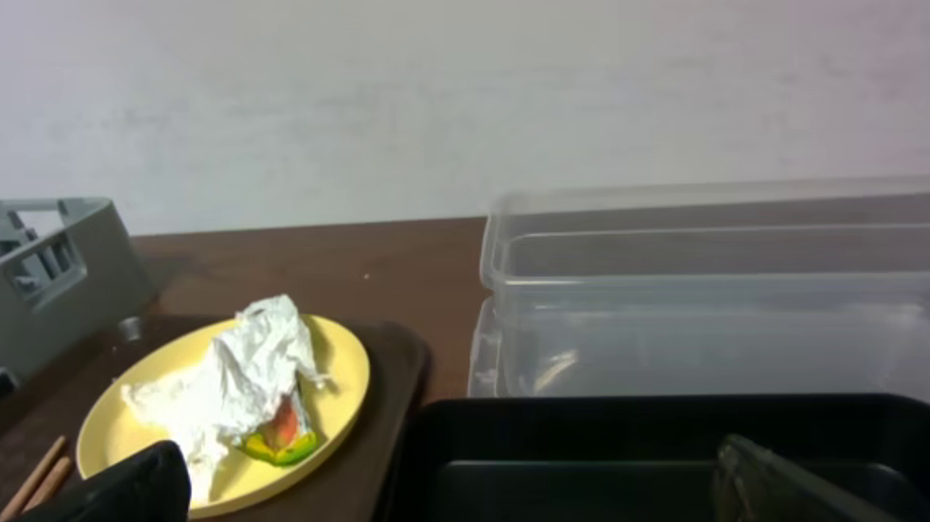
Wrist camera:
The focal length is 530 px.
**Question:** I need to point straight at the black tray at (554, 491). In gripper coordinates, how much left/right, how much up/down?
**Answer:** 6.1 cm to the right, then 14.5 cm down

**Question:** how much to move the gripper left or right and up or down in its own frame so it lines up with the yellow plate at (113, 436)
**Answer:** 21.2 cm to the left, then 15.5 cm down

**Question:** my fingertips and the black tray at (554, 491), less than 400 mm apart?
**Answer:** yes

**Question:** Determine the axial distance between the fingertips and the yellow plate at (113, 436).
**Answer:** around 19.8 cm

